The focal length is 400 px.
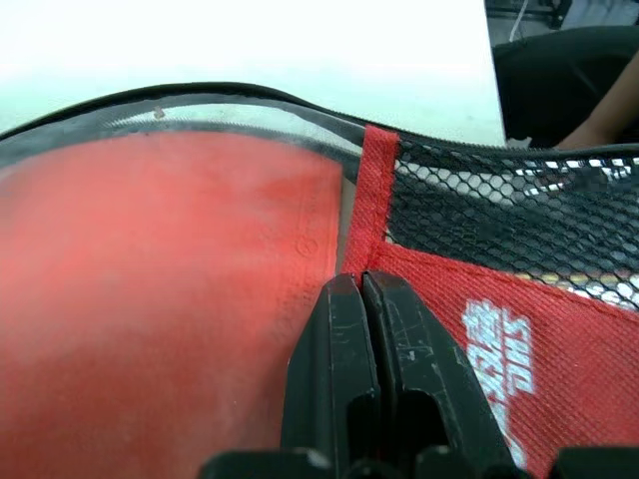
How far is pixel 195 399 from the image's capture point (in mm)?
86

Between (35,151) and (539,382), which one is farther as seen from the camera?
(35,151)

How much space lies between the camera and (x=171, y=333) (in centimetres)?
9.5

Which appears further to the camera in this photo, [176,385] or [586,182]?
[586,182]

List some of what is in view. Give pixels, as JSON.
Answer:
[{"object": "mesh", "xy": [518, 210]}]

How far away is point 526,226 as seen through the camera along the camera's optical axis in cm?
11.8

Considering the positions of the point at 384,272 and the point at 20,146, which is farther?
the point at 20,146

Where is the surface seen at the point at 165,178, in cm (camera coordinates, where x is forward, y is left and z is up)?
(12.6, 5.0, 2.0)

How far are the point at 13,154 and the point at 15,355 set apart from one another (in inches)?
3.32

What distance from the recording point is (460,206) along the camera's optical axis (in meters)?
0.122

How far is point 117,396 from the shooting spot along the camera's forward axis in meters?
0.086

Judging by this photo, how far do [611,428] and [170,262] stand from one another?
0.370ft

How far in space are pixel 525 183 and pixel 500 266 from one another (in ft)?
0.109

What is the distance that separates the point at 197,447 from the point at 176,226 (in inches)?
2.39

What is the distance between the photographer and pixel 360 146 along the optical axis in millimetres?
132

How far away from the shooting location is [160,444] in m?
0.081

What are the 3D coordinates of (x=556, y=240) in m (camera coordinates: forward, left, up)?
(0.115, -0.069, 0.000)

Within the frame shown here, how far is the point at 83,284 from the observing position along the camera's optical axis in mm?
103
